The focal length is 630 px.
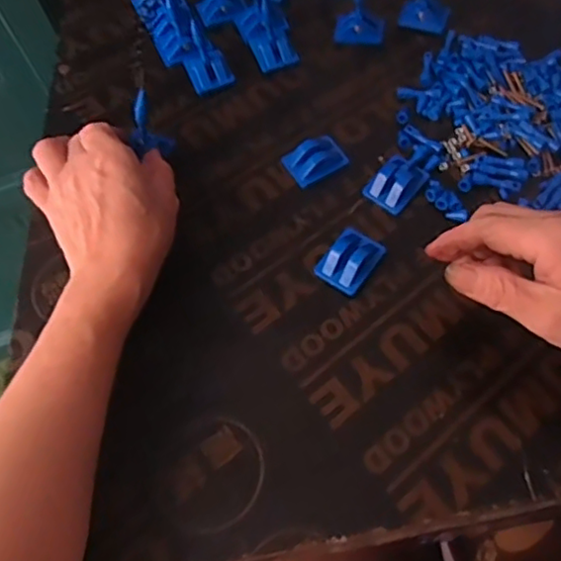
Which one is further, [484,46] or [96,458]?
[484,46]

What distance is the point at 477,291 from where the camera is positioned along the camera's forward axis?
1.081 feet

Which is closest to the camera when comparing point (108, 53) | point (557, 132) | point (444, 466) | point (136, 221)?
point (444, 466)

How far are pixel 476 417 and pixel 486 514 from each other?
0.176 ft

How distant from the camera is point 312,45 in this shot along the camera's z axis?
0.56 m

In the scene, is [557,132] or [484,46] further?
[484,46]

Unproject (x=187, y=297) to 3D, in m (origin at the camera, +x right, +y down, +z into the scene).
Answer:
(-0.061, 0.010, 0.451)

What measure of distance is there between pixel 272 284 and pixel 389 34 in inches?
10.50

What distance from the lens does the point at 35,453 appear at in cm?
34.6

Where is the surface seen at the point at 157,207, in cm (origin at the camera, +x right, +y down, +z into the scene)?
(-8.0, -5.0, 43.4)

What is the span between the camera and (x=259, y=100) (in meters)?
0.53

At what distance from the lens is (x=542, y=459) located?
36.9 cm

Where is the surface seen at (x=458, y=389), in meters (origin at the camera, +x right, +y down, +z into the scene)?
(0.113, 0.068, 0.393)

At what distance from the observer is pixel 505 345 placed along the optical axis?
0.40m

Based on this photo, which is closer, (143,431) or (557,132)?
(143,431)

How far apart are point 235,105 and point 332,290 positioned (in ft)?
0.65

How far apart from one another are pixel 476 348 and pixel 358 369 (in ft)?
0.26

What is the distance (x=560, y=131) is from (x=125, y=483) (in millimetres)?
393

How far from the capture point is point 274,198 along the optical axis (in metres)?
0.48

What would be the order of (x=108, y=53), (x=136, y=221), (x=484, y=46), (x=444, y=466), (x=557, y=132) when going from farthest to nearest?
(x=108, y=53) → (x=484, y=46) → (x=557, y=132) → (x=136, y=221) → (x=444, y=466)

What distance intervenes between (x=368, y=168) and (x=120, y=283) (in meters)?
0.20

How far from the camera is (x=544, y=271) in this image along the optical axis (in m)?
0.32

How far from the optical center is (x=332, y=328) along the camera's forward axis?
42.4cm
